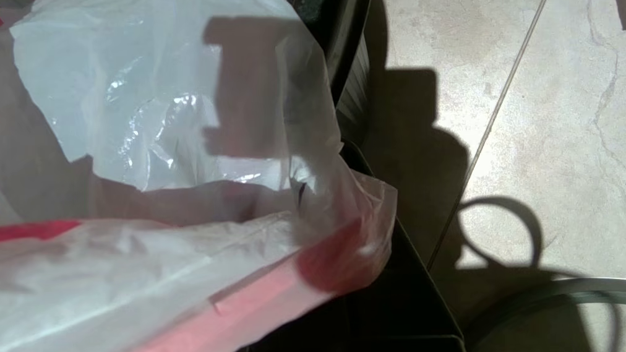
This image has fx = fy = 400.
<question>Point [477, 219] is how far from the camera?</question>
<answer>337mm</answer>
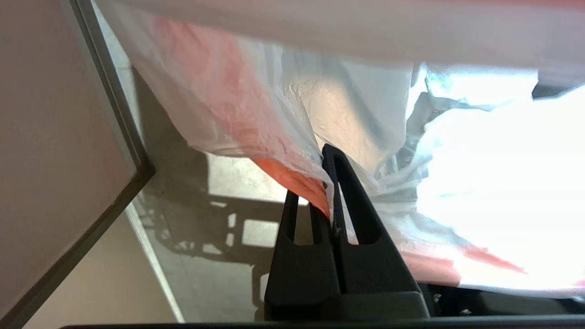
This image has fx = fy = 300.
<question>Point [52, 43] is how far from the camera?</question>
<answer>345mm</answer>
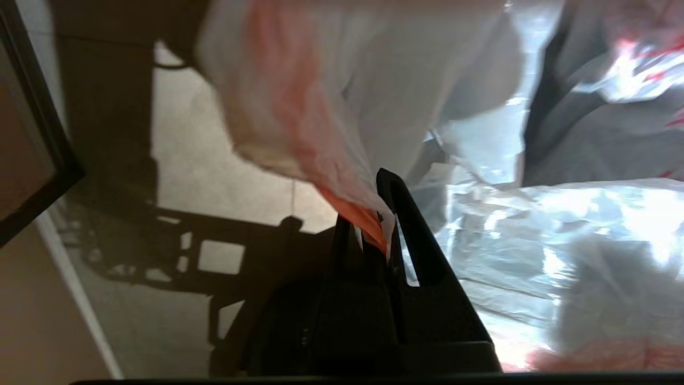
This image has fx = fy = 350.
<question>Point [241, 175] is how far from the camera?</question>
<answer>493mm</answer>
